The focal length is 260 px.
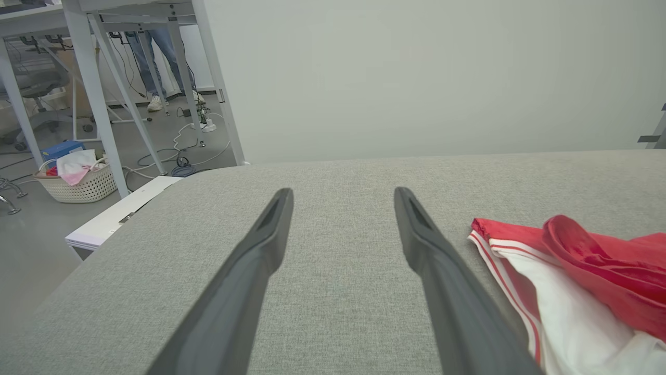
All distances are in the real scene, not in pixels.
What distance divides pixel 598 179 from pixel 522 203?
0.519ft

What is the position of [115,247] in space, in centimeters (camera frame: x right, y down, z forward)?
(-29.1, 9.1, 32.6)

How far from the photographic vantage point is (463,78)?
608mm

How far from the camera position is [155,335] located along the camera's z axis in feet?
0.69

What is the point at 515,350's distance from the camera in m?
0.05

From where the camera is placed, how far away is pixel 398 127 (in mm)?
686

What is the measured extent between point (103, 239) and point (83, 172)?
26.40 inches

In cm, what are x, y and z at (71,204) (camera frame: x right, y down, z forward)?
(-122.1, 12.1, 112.0)

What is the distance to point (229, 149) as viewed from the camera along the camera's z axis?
1515 mm

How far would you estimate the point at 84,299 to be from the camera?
9.89 inches

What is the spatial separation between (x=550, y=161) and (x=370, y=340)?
1.426 ft

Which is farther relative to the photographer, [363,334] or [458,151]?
[458,151]

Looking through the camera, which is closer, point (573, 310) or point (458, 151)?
point (573, 310)

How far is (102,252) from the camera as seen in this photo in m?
0.32

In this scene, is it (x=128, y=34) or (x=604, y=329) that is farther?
(x=128, y=34)

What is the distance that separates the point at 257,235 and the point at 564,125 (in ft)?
2.88

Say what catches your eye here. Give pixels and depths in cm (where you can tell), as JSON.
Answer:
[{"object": "grey floor", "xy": [26, 239]}, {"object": "pale woven basket", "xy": [82, 188], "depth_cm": 104.2}]

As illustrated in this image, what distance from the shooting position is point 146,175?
1.27m
